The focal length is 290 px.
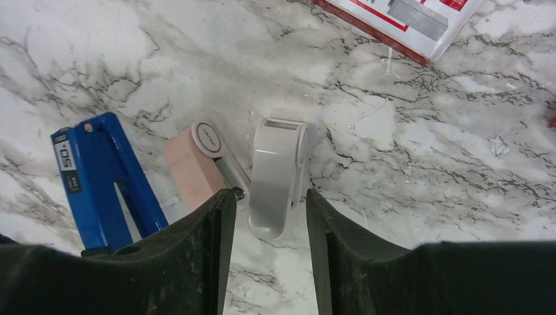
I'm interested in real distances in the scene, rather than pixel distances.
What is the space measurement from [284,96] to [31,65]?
19.3 centimetres

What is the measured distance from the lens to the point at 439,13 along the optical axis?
4.90 inches

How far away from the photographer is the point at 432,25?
0.127 meters

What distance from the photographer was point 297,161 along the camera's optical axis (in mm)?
154

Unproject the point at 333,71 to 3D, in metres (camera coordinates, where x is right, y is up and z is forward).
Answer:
(0.030, 0.049, 0.159)

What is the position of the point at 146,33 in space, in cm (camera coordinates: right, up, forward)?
(-8.4, 7.9, 17.8)

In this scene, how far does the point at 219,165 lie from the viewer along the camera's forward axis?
0.615 ft

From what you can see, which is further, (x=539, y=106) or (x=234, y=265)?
(x=234, y=265)

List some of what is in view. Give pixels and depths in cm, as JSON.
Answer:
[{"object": "pink block", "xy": [193, 167], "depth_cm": 16.4}, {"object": "red-and-white cardboard box", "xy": [406, 16], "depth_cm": 12.8}, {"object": "small white block", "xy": [278, 178], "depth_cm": 15.3}, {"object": "blue stapler", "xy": [99, 178], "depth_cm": 18.9}]

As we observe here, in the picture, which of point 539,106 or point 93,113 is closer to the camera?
point 539,106

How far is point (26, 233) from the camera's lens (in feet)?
0.939

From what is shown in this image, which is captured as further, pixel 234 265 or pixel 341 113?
pixel 234 265

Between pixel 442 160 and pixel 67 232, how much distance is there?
32.4 centimetres

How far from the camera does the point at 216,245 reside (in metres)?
0.105

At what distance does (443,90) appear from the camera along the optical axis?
0.149 m

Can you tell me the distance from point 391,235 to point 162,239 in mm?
153

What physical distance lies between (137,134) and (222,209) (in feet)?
0.425

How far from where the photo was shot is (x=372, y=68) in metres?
0.154
